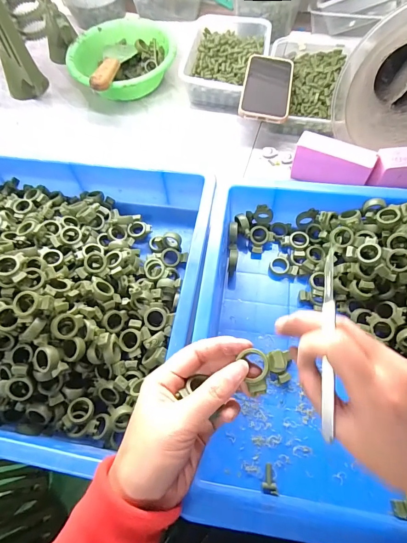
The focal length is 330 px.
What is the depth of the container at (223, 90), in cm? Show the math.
Edge pixels: (224, 15), (224, 110)
Physical span ≈ 18.6 cm
Span in the image = 110 - 15 = 95 px
Distance = focal length * physical span / span in the image = 330 * 18.6 / 95 = 64.6 cm
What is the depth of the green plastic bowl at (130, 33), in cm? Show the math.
Edge pixels: (65, 56), (175, 56)
Physical span ≈ 21.3 cm
Span in the image = 175 - 65 = 110 px
Distance = focal length * physical span / span in the image = 330 * 21.3 / 110 = 63.9 cm
